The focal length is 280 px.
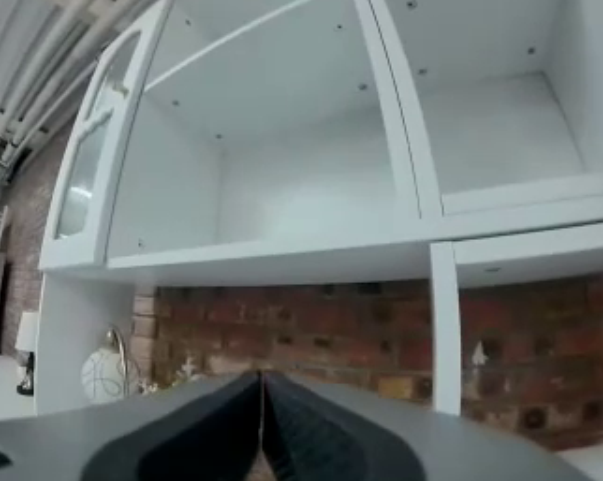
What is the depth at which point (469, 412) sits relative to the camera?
1.253 ft

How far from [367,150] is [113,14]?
144.9cm

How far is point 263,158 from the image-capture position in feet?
1.907

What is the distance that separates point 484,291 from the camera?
417 mm

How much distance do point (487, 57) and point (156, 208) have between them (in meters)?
0.599

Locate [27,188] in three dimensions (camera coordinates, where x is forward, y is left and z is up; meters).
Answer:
(1.874, 2.486, 0.483)

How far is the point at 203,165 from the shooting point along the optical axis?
567 mm

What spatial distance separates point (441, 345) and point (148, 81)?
0.590 meters

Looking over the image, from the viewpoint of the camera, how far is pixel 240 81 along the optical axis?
1.415 feet

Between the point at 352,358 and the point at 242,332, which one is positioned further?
the point at 242,332

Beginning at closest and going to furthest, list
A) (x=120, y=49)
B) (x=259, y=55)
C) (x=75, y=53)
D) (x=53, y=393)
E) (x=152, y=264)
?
(x=152, y=264) → (x=259, y=55) → (x=53, y=393) → (x=120, y=49) → (x=75, y=53)

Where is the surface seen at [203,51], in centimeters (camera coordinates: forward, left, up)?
(37.0, 14.4, 29.3)

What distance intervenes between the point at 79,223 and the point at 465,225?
0.534m

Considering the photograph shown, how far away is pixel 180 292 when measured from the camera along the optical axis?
68.6 centimetres

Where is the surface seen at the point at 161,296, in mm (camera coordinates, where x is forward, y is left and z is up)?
(715, 380, -157)

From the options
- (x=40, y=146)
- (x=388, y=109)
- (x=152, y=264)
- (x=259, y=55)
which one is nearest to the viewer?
(x=388, y=109)

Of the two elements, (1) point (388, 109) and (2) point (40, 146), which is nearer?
(1) point (388, 109)

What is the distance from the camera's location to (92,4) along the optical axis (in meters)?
0.920

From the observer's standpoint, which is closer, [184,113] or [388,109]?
[388,109]

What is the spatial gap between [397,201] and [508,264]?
0.302ft

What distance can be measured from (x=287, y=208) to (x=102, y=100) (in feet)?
1.634

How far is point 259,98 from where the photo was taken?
473 millimetres

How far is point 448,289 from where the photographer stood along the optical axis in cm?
17.8
